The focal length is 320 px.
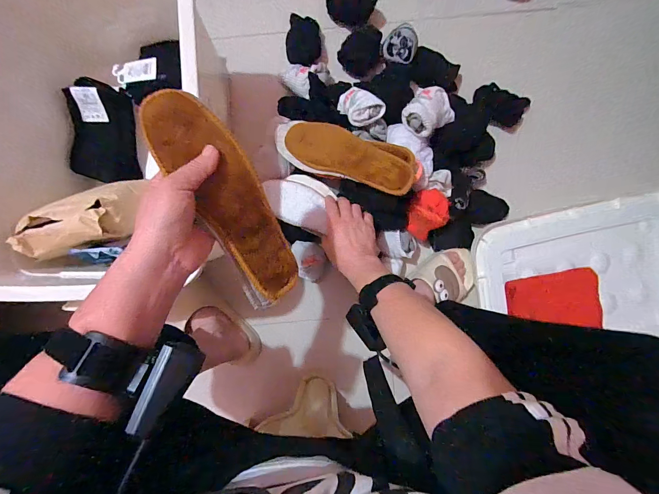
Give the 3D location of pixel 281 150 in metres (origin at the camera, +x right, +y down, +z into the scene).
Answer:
(-0.086, -0.173, 0.574)

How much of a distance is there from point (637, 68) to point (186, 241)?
3.434 ft

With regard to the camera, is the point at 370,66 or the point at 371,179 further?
the point at 370,66

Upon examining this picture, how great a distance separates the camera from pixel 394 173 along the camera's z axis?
505mm

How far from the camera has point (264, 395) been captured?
2.352ft

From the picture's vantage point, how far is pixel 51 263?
510 mm

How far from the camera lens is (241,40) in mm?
646

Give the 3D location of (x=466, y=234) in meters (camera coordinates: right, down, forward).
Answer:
(0.272, -0.026, 0.637)

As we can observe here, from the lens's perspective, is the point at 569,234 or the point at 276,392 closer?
the point at 569,234

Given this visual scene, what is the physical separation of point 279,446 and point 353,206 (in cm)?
36.7

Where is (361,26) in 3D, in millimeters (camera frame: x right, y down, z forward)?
(62, -432, 624)

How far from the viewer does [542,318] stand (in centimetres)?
61.0

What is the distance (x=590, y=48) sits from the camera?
2.721ft

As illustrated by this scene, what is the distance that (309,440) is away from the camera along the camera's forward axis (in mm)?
371

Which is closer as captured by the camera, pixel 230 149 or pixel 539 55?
pixel 230 149

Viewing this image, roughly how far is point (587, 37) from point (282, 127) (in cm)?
86.1

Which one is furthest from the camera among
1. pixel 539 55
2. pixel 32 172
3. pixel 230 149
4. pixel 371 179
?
pixel 539 55

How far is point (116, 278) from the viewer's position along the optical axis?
0.811 ft

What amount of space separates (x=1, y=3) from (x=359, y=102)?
556 mm

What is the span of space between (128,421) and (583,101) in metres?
1.183

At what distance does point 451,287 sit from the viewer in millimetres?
608

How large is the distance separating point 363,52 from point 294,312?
1.788 ft

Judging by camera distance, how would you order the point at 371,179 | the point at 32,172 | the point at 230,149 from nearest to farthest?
the point at 230,149, the point at 371,179, the point at 32,172
